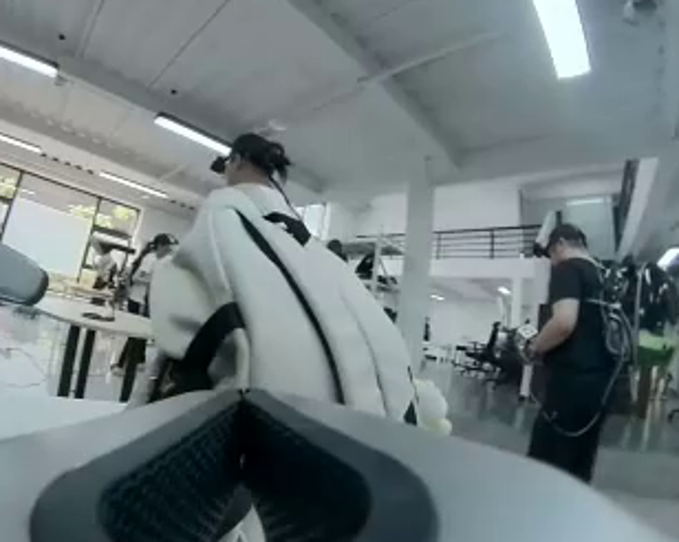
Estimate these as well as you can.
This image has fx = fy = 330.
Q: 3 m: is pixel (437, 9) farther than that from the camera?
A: no
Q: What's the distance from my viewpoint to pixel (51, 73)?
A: 1.78 m
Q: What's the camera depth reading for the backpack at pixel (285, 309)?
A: 0.28 m
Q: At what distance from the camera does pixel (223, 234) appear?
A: 0.29 m
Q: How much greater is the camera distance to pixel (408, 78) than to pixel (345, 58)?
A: 0.41 m
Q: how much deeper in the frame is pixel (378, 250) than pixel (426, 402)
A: 2.71 m
